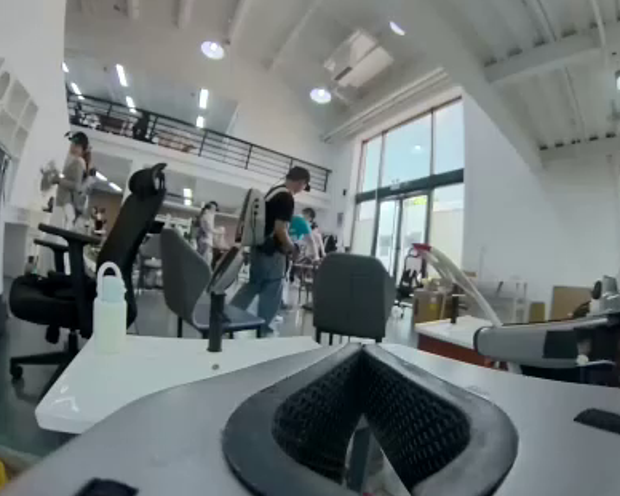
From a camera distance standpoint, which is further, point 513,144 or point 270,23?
point 270,23

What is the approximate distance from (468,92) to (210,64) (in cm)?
581.8

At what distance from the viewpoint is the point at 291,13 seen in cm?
371.1

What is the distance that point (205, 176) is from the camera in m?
5.36

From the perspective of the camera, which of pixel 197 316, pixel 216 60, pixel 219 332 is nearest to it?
pixel 219 332

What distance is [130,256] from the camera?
3.264 feet

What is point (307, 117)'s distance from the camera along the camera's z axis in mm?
6105

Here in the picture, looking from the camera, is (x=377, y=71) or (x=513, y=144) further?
(x=377, y=71)

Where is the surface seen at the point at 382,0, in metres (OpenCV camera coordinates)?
(0.396, -1.584, 1.047)

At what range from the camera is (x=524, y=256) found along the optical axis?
2501mm

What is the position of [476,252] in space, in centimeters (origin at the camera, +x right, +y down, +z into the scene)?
(250.9, 10.3, 312.3)

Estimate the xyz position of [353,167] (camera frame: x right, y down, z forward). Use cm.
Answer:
(108.5, -205.6, 583.5)

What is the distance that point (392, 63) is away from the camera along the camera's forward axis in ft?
13.23

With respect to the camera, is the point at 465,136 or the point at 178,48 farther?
the point at 178,48

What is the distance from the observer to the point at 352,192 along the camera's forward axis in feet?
19.21

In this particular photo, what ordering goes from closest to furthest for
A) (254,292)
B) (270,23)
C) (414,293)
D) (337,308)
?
(337,308)
(254,292)
(414,293)
(270,23)

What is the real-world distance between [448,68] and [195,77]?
5711 millimetres

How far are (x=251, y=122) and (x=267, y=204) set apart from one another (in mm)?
4843

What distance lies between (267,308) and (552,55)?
9.616ft

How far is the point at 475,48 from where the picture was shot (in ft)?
4.15

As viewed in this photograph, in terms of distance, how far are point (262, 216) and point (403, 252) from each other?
11.894 feet

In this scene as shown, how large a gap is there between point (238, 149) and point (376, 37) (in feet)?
13.11

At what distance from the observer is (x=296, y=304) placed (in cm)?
348.8
